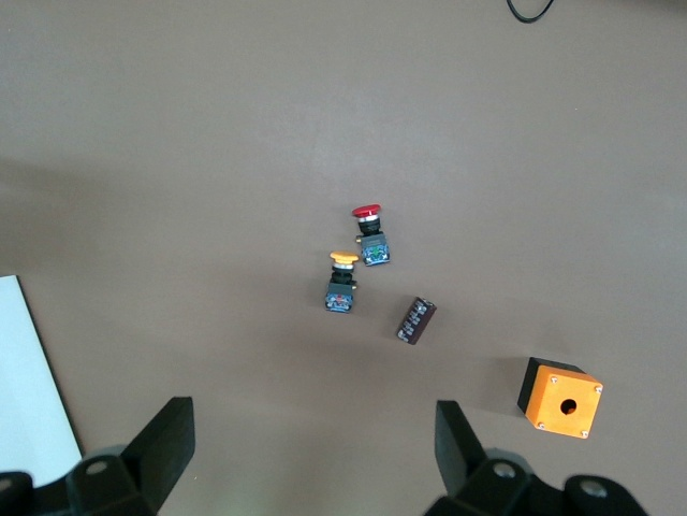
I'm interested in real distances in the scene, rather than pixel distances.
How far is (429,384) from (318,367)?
0.166 meters

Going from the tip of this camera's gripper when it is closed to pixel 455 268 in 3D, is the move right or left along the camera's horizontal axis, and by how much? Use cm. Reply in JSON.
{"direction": "right", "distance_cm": 16.5}

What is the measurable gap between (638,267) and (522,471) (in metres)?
0.601

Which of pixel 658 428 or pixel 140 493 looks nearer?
pixel 140 493

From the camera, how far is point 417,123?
55.9cm

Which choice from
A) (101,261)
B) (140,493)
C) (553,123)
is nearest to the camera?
(140,493)

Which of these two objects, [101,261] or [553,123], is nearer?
[553,123]

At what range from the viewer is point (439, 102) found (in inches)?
21.81

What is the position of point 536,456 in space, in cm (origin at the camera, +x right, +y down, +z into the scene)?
(28.6, 29.5, 61.9)

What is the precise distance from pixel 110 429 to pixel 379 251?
19.51 inches

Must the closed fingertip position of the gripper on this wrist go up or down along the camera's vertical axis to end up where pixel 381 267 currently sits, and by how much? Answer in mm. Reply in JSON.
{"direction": "up", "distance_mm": 49}

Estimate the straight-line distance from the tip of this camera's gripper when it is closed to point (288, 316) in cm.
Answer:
44.3

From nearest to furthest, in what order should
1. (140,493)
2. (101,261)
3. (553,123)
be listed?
(140,493) → (553,123) → (101,261)

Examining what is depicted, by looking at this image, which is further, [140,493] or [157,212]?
[157,212]

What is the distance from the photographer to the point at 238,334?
606mm

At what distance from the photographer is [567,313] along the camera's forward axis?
0.588 meters

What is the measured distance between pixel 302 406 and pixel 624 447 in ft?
1.588

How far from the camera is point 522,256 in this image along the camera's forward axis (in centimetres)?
57.9

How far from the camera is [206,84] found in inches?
22.02

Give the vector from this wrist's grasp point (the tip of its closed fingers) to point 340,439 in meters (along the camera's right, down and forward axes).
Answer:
(0.003, 0.210, 0.460)

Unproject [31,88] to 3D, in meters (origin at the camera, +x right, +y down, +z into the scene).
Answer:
(-0.433, -0.235, 0.567)

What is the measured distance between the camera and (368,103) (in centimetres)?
55.7

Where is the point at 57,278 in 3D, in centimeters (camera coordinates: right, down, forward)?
(-42.3, 2.8, 60.2)

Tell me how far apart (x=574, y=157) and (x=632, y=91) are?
0.363 feet

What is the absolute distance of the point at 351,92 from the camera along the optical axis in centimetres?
55.5

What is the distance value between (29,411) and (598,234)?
2.683 feet

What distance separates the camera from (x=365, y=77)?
1.811 ft
